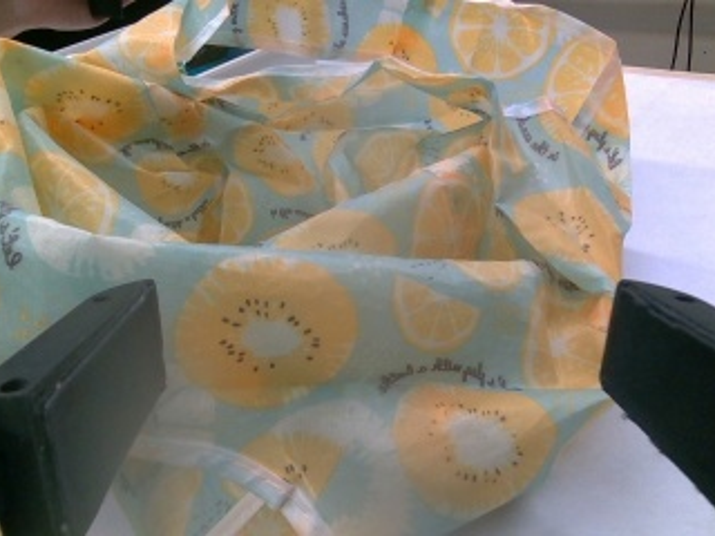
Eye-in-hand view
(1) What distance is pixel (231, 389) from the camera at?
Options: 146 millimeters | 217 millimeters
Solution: 146 millimeters
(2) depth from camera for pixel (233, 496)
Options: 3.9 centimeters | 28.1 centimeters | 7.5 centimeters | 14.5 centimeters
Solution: 14.5 centimeters
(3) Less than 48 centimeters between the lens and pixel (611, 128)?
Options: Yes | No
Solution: Yes
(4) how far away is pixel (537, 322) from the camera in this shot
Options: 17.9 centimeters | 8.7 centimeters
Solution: 17.9 centimeters
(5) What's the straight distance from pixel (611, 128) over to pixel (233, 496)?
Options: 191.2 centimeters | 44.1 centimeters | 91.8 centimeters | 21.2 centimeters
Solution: 21.2 centimeters
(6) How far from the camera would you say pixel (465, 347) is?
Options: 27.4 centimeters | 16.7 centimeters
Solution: 16.7 centimeters
